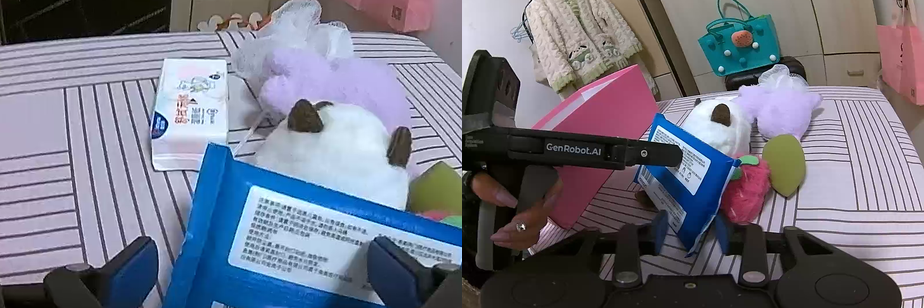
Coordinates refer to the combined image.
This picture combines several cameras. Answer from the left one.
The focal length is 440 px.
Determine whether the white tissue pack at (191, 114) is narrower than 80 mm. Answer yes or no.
yes
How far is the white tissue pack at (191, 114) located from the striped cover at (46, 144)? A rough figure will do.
around 87 mm
